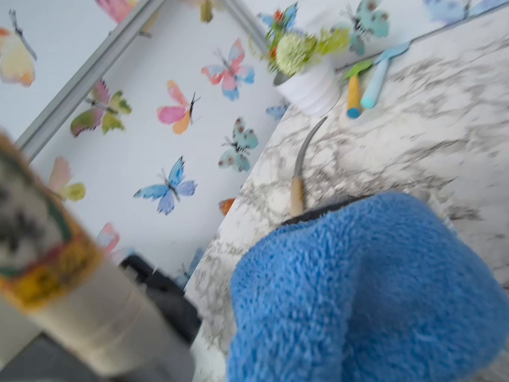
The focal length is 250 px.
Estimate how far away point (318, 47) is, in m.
0.466
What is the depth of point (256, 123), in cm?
76.1
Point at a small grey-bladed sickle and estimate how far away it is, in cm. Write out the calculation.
Position in the image: (303, 150)
Edge pixels: (293, 176), (318, 122)
Span in the image = sqrt((318 - 293)^2 + (176 - 122)^2) = 60 px
True span ≈ 13.6 cm
Depth = focal length * true span / span in the image = 250 * 13.6 / 60 = 56.7 cm
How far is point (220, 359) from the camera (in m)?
0.406
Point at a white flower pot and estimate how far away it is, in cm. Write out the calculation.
Position in the image: (310, 88)
Edge pixels: (286, 97), (338, 83)
Span in the image = sqrt((338 - 286)^2 + (97 - 83)^2) = 54 px
True span ≈ 11.7 cm
Depth = focal length * true span / span in the image = 250 * 11.7 / 54 = 54.2 cm
